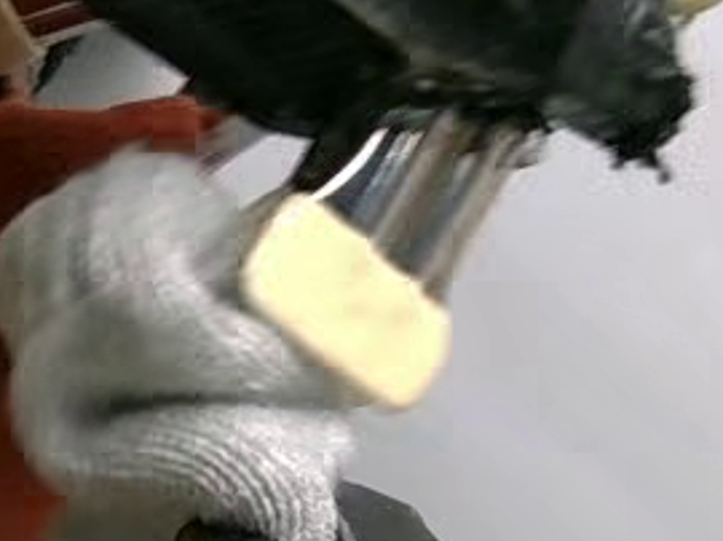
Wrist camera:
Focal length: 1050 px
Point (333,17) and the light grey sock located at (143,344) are 3 cm apart.
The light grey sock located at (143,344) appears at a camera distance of 8 cm.
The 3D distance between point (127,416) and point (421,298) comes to 3 cm.
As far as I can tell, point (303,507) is 8 cm from the camera.
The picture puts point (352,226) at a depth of 9 cm.
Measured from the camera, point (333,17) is 9 cm away.
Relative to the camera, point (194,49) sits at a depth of 9 cm.
